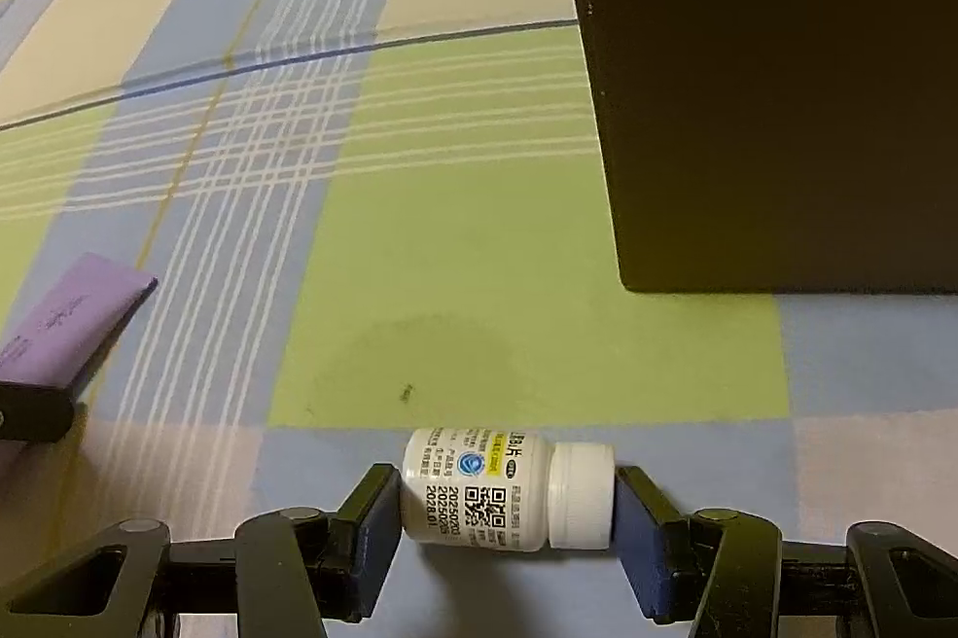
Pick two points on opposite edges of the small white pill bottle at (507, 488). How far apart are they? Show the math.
Actual size ≈ 2.4 cm
Opposite edges: (501, 548), (513, 430)
Size in pixels = √((513 - 501)² + (548 - 430)²) = 119 px
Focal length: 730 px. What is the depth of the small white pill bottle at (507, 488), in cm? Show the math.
Depth = focal length · actual size / size in pixels = 730 · 2.4 / 119 = 14.7 cm
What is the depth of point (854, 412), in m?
0.173
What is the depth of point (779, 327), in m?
0.191
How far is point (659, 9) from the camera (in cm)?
12.1
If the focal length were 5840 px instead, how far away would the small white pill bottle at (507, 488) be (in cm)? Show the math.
Depth = focal length · actual size / size in pixels = 5840 · 2.4 / 119 = 117.8 cm
